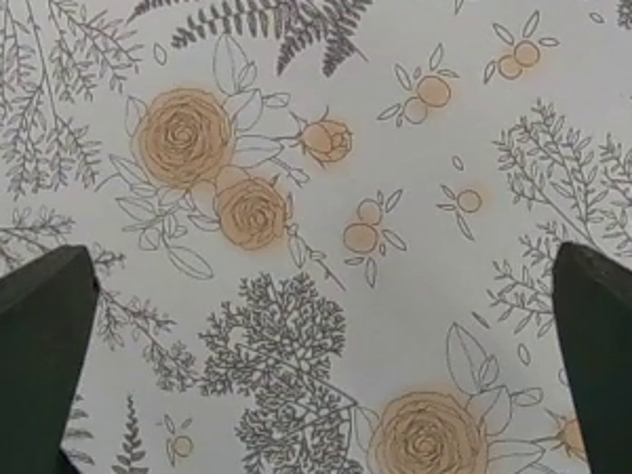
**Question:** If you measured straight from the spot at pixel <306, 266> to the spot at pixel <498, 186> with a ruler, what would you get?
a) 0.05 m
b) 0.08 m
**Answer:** b

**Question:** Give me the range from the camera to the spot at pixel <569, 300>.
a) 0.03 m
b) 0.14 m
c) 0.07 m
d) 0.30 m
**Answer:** b

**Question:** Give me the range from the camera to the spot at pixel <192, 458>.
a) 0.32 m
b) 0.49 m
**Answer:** a

